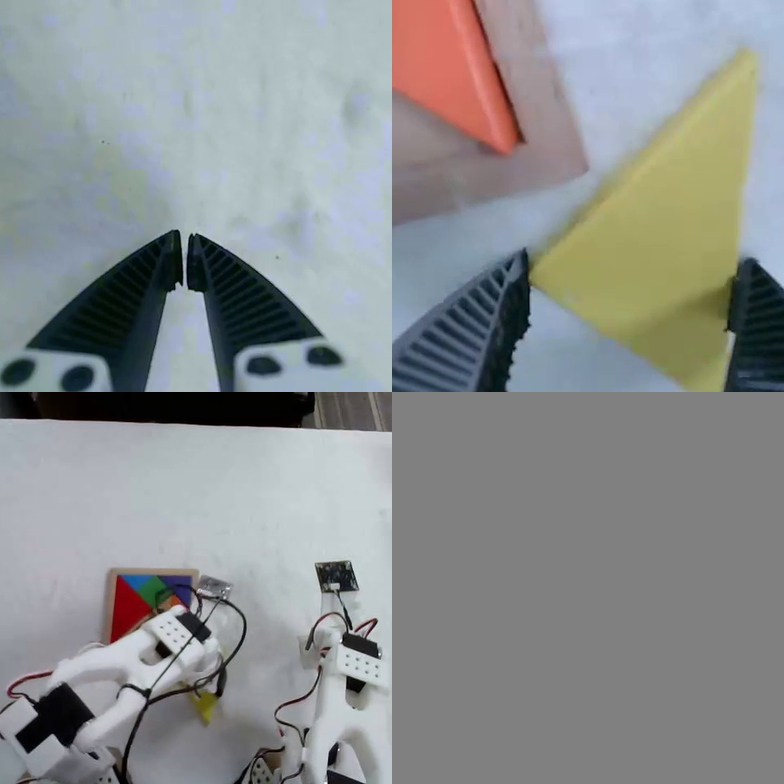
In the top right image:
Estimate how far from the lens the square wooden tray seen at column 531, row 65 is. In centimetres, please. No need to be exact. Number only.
9

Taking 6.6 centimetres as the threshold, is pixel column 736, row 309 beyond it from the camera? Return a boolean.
True

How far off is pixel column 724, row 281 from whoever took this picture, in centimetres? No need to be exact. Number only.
11

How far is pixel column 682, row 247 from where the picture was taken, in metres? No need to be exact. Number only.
0.11

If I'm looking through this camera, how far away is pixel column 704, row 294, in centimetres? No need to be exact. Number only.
11

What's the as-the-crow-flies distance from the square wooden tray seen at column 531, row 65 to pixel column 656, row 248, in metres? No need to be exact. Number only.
0.05

